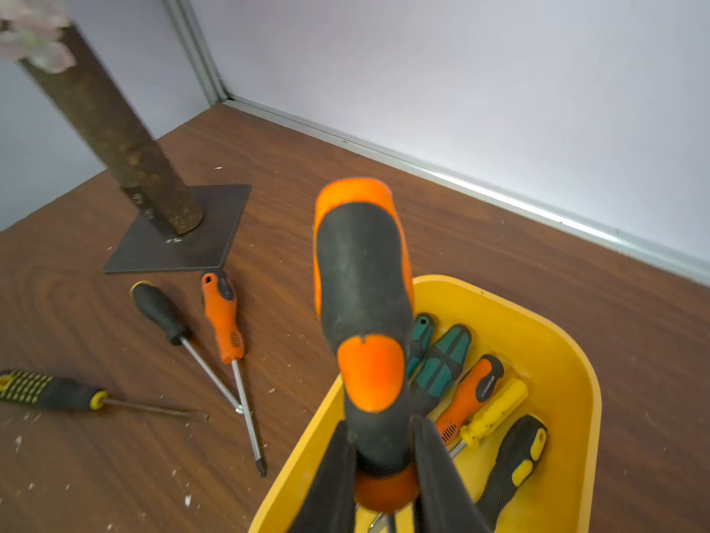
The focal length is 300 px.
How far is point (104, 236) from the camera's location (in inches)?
17.38

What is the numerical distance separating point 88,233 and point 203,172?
0.573 feet

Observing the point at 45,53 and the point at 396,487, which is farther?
the point at 45,53

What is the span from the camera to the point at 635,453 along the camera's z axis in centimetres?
22.6

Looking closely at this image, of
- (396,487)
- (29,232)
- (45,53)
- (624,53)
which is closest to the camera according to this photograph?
(396,487)

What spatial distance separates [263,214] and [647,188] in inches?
18.43

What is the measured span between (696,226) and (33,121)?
2.810 feet

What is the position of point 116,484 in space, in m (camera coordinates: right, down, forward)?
(-0.195, 0.167, 0.257)

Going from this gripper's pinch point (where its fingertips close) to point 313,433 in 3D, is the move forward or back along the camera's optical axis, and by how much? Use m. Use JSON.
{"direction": "forward", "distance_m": 0.106}

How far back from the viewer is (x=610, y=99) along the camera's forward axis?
0.923ft

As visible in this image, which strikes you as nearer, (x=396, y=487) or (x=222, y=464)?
(x=396, y=487)

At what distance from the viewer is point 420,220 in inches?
15.87

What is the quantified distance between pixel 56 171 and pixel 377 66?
0.517m

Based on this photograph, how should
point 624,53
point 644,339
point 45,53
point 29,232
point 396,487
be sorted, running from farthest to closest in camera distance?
point 29,232, point 644,339, point 624,53, point 45,53, point 396,487

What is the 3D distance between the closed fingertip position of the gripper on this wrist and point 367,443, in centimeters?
2.3

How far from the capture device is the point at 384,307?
71mm

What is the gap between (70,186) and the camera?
0.516 m

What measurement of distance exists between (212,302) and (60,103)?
0.649 feet

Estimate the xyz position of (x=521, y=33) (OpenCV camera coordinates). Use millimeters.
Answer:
(169, -220, 292)

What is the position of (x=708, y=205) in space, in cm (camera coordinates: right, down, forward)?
(36.5, -5.9, 28.4)

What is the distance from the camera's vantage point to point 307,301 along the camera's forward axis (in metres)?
0.341

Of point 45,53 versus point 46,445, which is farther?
point 46,445

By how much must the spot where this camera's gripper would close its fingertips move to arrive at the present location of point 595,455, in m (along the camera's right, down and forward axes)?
(0.140, 0.059, 0.084)

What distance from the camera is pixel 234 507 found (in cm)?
23.8

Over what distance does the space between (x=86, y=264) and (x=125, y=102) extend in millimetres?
228

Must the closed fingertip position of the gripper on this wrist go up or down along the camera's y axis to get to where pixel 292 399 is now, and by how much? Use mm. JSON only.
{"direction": "down", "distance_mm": 64}

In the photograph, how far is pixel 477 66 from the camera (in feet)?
1.095
